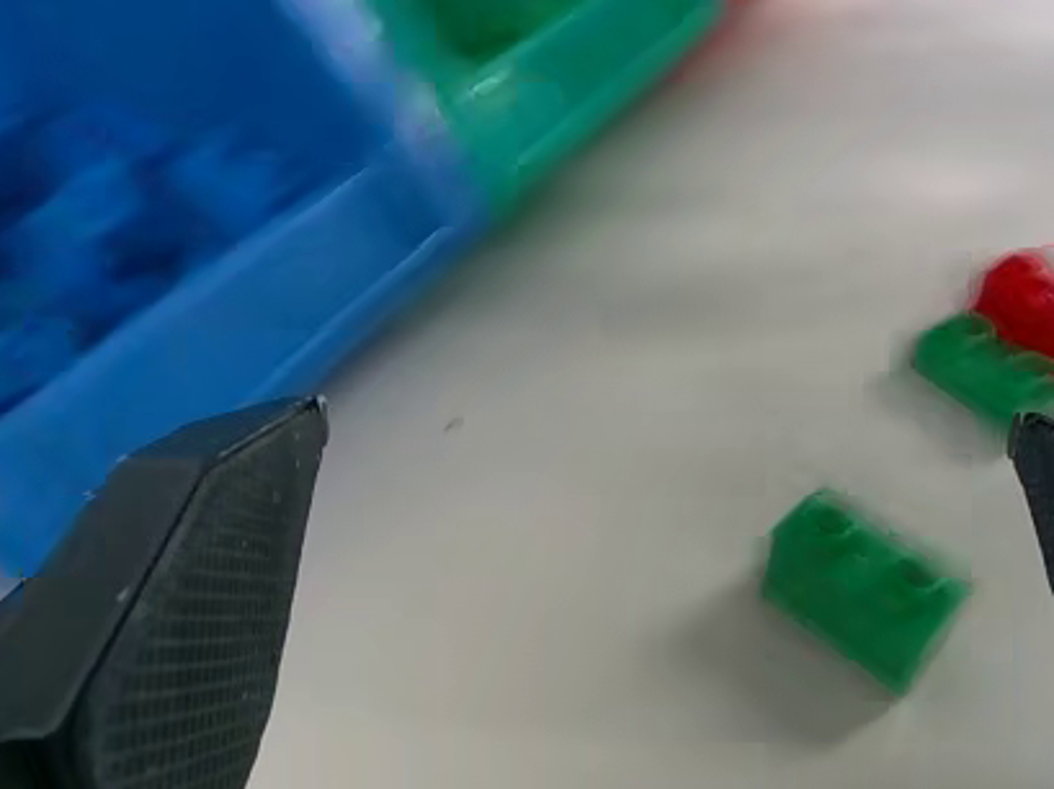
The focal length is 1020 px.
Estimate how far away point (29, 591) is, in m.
0.064
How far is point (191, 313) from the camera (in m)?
0.183
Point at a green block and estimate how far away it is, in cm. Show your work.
Position in the image: (849, 578)
Endpoints: (774, 529), (939, 644)
Apparent span = sqrt((939 - 774)**2 + (644 - 529)**2) = 201 px
Actual span ~ 3.3 cm
Distance = focal length * actual span / apparent span = 1020 * 3.3 / 201 = 16.7 cm
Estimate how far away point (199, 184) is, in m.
0.231
